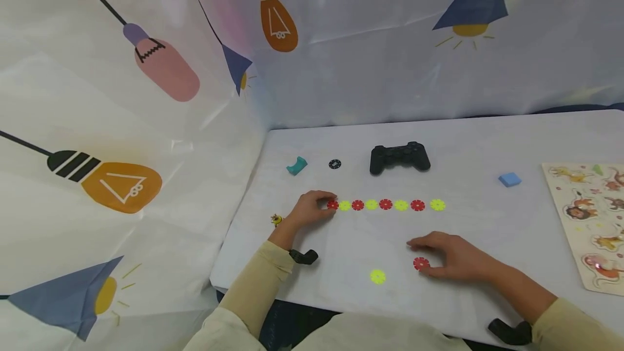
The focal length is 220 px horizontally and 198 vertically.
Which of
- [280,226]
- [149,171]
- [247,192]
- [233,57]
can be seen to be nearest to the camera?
[149,171]

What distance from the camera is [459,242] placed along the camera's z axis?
0.419 meters

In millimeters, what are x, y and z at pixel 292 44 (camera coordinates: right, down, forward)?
(-49, -365, 552)

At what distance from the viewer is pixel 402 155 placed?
23.60 inches

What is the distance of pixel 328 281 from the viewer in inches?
20.22

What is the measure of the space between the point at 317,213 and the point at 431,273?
27.2cm

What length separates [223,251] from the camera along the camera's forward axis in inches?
24.56

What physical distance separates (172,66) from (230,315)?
0.515 m

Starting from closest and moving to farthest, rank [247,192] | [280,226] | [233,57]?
[280,226] < [233,57] < [247,192]

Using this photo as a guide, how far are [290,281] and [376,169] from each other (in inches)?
15.44

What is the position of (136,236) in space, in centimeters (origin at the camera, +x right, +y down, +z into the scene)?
(-34.0, 12.9, 43.1)

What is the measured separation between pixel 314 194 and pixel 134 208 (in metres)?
0.372

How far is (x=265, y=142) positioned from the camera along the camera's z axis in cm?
83.7

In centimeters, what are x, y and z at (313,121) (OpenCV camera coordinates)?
(0.5, -21.9, 79.3)

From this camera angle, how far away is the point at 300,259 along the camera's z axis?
1.594 ft

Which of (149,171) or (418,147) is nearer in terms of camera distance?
(149,171)

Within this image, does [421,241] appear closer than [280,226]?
Yes

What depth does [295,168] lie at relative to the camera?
696 millimetres

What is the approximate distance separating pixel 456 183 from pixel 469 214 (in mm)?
91

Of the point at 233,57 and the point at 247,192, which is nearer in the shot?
the point at 233,57

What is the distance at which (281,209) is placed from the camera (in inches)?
24.68

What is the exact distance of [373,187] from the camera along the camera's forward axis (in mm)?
617

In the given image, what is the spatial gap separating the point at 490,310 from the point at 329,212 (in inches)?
14.51
